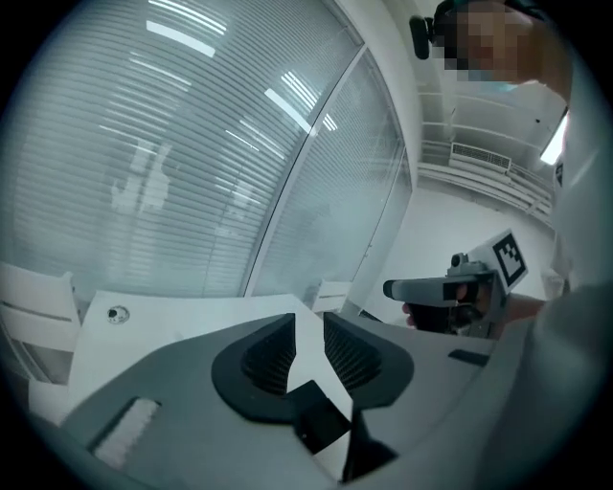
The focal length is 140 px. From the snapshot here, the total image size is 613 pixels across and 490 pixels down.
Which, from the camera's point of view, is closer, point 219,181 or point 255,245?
point 219,181

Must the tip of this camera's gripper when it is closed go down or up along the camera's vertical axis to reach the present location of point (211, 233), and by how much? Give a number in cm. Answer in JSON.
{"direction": "up", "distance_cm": 9.1}

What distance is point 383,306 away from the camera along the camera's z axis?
2124 millimetres

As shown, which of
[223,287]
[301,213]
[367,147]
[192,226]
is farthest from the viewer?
[367,147]

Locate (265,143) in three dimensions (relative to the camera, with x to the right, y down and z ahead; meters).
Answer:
(-0.143, -0.350, 0.428)

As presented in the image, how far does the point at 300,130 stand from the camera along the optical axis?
1.601 feet

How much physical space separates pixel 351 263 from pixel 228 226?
3.373 ft

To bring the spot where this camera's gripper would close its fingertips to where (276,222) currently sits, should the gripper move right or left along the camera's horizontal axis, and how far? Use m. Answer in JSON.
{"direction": "left", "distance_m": 0.123}

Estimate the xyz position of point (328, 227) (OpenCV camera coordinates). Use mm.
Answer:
(120, -100, 822)

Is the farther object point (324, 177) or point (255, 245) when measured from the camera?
point (324, 177)

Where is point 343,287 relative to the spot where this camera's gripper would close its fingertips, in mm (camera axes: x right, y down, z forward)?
(264, 272, 937)

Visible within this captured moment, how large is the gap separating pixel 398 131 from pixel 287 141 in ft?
4.37

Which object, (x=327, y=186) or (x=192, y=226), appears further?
(x=327, y=186)

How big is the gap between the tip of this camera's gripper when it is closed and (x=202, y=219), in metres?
0.45

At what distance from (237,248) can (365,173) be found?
2.995ft

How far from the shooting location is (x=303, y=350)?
1.328 feet

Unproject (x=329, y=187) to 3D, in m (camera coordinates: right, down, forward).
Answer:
(0.118, -0.298, 0.714)

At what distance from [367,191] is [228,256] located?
986 millimetres

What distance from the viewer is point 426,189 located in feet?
6.67

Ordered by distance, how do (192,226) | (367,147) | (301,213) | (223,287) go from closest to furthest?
(192,226) < (223,287) < (301,213) < (367,147)

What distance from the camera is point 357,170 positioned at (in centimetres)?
82.7

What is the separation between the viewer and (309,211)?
0.68 meters

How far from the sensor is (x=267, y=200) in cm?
51.9

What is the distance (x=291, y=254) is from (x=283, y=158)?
428 mm

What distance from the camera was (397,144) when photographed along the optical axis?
1.12 metres

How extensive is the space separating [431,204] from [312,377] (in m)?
2.87

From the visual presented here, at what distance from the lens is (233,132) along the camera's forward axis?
13.63 inches
